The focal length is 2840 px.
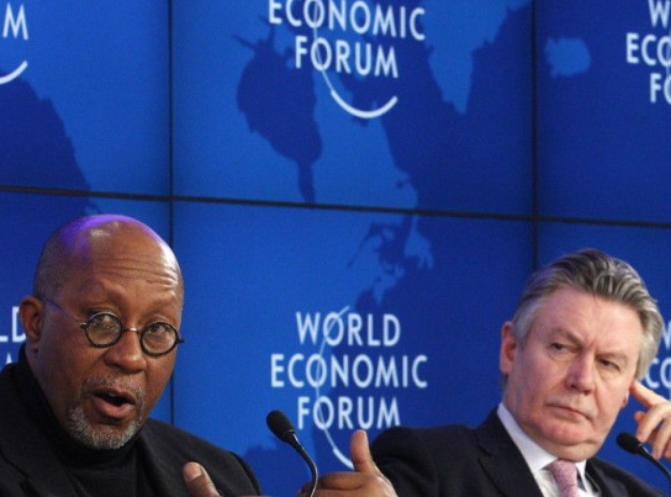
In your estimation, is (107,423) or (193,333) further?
(193,333)

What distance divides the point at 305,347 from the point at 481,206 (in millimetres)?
960

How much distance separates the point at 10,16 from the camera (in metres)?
7.31

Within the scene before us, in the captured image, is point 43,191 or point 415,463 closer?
point 415,463

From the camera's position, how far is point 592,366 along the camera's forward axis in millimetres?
6311

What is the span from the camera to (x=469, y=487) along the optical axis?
6016 mm

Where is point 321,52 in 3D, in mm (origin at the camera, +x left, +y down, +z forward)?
(41, -572, 8295)

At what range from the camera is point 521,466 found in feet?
20.3

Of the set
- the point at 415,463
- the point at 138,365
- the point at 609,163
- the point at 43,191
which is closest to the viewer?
the point at 138,365

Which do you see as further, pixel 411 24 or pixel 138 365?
pixel 411 24

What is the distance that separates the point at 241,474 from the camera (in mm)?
5184

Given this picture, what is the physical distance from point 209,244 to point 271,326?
33 centimetres

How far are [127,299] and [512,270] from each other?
450 cm

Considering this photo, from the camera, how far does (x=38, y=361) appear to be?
4634 millimetres

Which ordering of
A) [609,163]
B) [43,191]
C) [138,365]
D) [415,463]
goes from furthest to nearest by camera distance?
[609,163], [43,191], [415,463], [138,365]

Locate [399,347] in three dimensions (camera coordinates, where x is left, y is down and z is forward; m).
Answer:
(-0.19, 0.29, 8.45)

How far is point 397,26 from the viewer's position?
28.1 ft

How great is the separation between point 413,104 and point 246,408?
1.21 metres

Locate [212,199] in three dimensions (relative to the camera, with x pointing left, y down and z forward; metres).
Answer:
(0.34, -0.14, 7.90)

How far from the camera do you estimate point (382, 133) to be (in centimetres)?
845

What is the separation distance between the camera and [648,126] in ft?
31.1

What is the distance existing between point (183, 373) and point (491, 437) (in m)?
1.65

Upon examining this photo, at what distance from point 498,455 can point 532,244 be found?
9.55 feet
